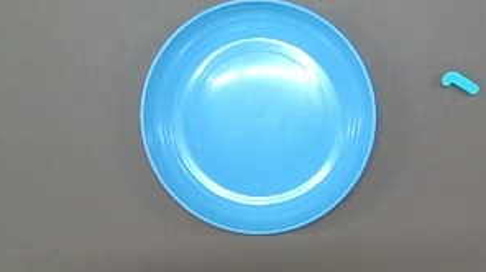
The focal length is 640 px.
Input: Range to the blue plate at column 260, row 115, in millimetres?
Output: approx. 550 millimetres
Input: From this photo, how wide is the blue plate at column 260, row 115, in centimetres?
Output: approx. 19.8 centimetres
